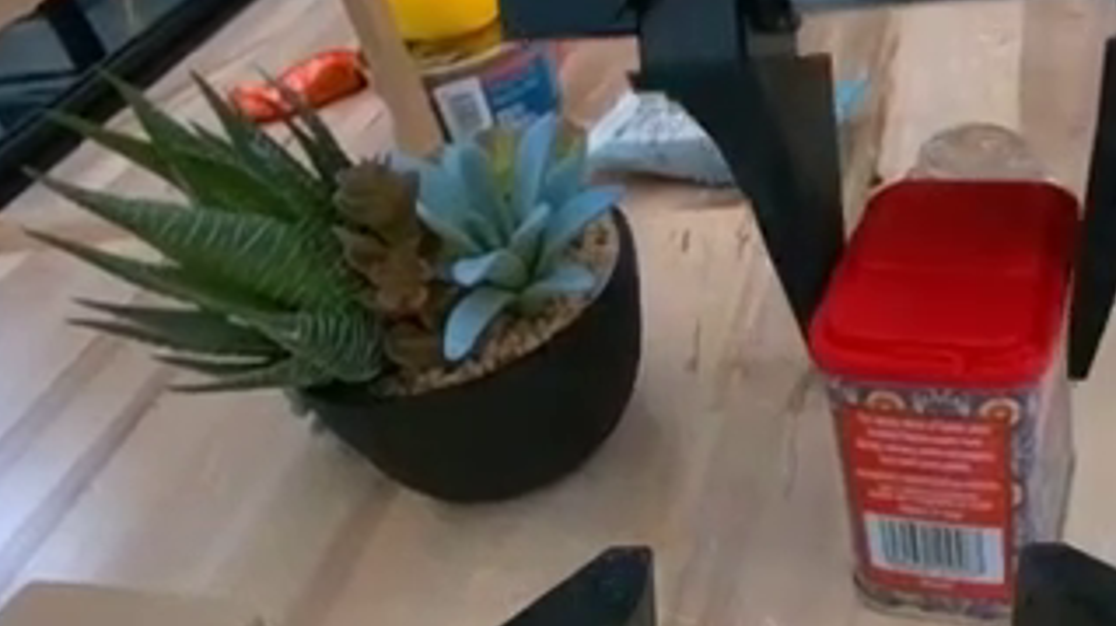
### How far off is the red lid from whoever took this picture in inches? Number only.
9.1

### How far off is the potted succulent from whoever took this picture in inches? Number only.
10.7

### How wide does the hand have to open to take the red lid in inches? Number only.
1.8

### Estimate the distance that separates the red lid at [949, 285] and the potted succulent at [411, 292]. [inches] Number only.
5.0

